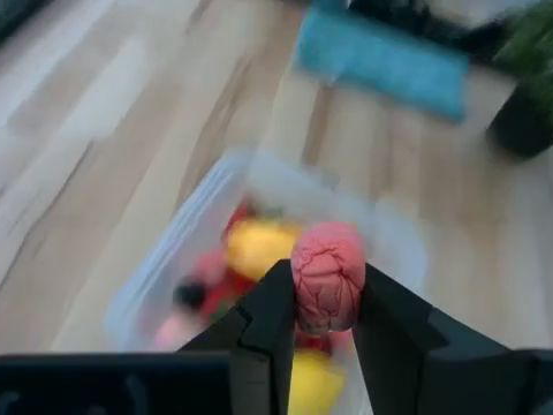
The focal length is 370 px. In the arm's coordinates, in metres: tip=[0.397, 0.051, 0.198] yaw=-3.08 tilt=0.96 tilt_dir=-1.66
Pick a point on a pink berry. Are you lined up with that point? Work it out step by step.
Pink berry: at (328, 273)
Where the gripper would land, going straight down: (321, 276)
Gap right in the image ≈ -0.003 m
Gap up in the image ≈ -0.008 m
Image right, in the arm's axes = (cos(yaw), sin(yaw)) = (cos(-3.08), sin(-3.08)) = (-0.998, -0.062)
Image up, in the arm's axes = (-sin(yaw), cos(yaw)) = (0.062, -0.998)
Move = gap right · image right + gap up · image up = -0.003 · (-0.998, -0.062) + (-0.008) · (0.062, -0.998) = (0.002, 0.008) m
Goal = tip + move = (0.397, 0.051) + (0.002, 0.008) = (0.399, 0.059) m
Length of the move = √(0.002² + 0.008²) = 0.008 m
Lined up (within 0.02 m)? 0.008 < 0.02, so yes
